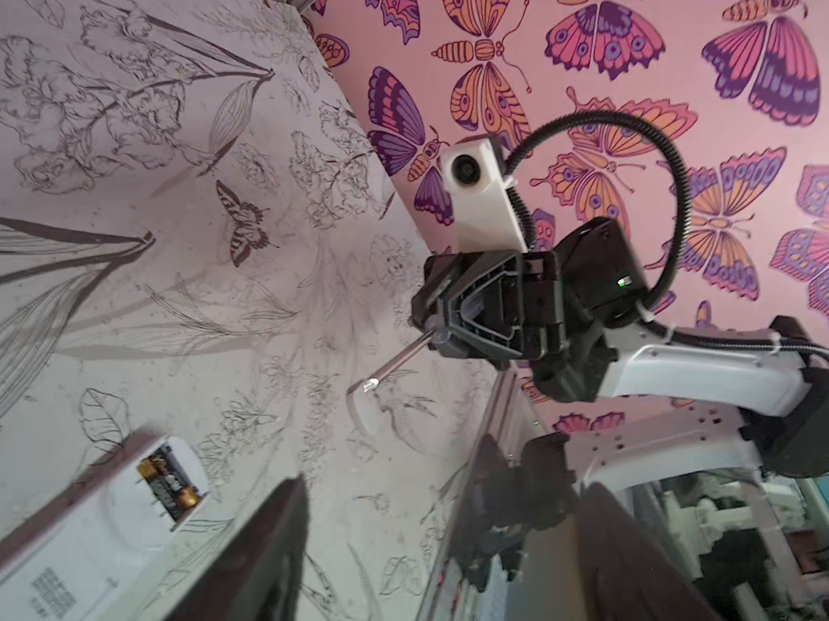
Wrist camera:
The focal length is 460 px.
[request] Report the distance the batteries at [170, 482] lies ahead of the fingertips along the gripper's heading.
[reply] 154mm
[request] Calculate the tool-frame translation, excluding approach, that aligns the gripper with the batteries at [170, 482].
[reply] left 182mm and down 187mm
